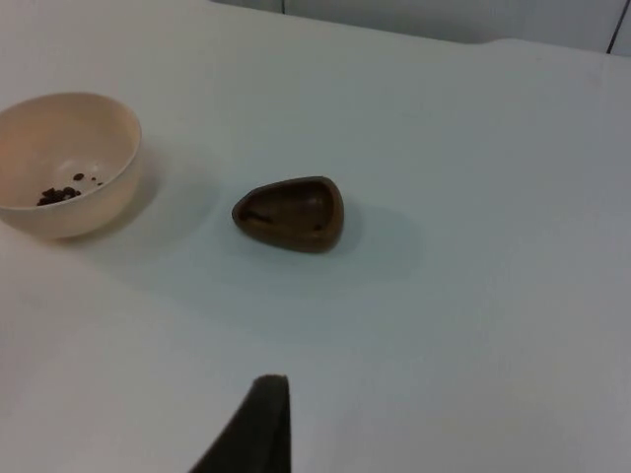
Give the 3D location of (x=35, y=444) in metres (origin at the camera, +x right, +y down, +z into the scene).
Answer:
(-0.183, 0.126, 0.399)

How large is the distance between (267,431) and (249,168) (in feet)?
1.620

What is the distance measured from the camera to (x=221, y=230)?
1.708ft

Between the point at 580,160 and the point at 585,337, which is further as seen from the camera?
the point at 580,160

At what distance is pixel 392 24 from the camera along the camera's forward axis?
2.476 ft

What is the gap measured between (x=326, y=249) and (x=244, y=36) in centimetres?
35.4

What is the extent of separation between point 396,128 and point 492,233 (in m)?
0.160

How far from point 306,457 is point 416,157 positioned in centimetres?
31.1

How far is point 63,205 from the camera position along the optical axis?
0.449m

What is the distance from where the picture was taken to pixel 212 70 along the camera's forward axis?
680 millimetres

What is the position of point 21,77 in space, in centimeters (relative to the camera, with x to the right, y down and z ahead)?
(-32.7, -19.7, 67.7)

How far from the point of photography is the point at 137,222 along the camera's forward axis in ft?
1.735

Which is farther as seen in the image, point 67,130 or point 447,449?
point 67,130

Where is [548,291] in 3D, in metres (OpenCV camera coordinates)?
(0.182, 0.029, 0.471)

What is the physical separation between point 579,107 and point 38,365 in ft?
1.821

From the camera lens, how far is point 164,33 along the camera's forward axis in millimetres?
733

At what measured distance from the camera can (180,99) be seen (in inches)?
25.45

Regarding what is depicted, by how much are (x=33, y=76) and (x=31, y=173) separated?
19.4 cm

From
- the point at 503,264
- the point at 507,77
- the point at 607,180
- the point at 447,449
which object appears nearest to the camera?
the point at 447,449

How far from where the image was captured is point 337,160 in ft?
1.895

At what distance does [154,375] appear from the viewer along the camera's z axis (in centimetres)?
42.9

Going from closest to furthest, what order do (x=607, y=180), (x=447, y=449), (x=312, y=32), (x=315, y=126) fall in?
1. (x=447, y=449)
2. (x=607, y=180)
3. (x=315, y=126)
4. (x=312, y=32)
